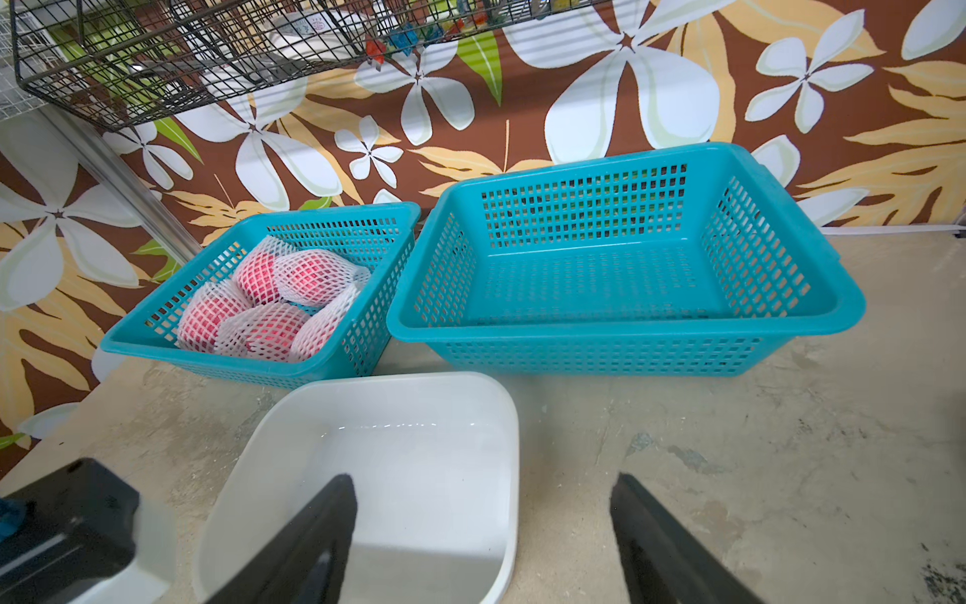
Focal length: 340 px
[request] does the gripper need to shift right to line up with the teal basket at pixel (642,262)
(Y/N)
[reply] Y
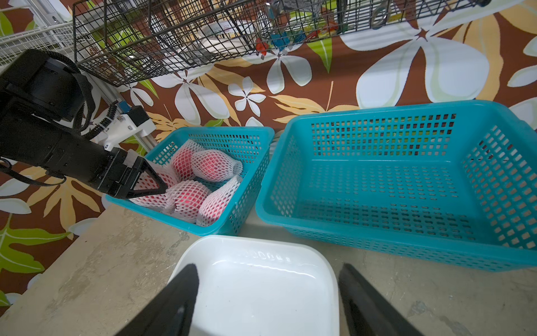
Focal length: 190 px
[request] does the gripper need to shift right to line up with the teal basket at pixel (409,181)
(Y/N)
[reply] Y
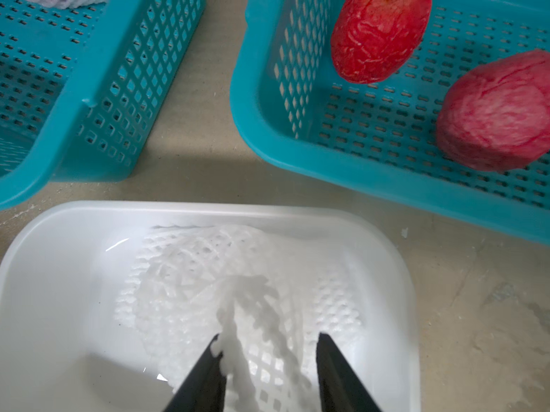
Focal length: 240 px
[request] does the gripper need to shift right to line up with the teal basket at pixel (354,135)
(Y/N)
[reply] Y
